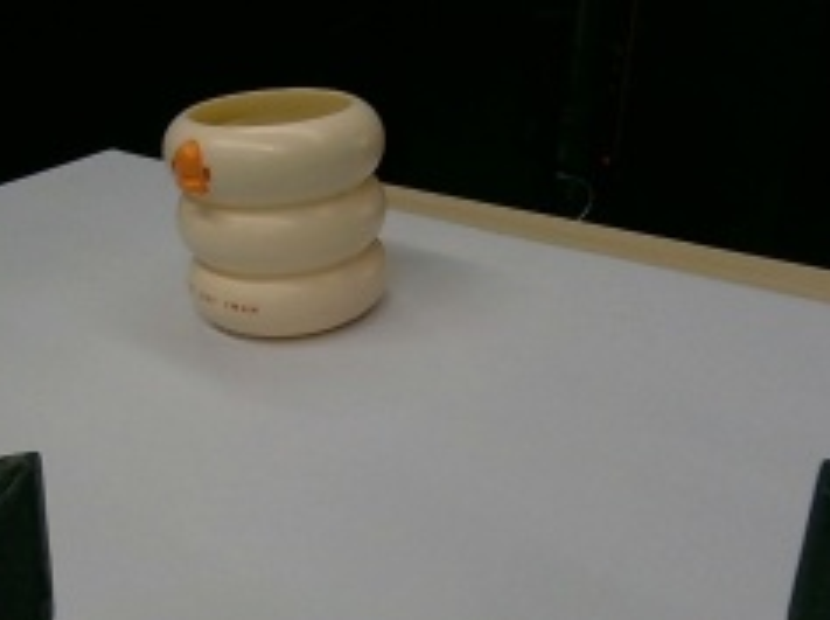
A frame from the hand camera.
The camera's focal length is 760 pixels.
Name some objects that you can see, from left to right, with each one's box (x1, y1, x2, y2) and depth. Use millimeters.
1. cream ceramic cup: [161, 88, 385, 207]; 318 mm
2. cream ceramic cup: [179, 175, 385, 277]; 341 mm
3. cream ceramic cup: [189, 242, 385, 336]; 358 mm

